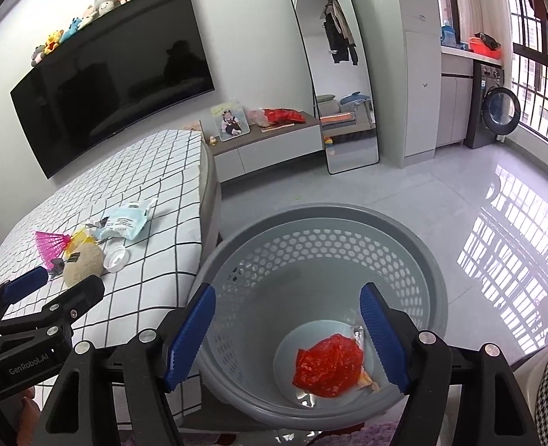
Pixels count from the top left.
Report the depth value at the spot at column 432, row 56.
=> ~102.7 cm.
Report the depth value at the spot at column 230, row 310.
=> ~29.5 cm.
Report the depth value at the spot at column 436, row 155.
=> ~157.8 cm.
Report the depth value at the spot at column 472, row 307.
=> ~72.6 cm.
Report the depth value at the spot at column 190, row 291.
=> ~24.5 cm.
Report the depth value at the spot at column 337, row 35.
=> ~115.3 cm.
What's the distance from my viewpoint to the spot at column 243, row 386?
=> ~17.8 cm.
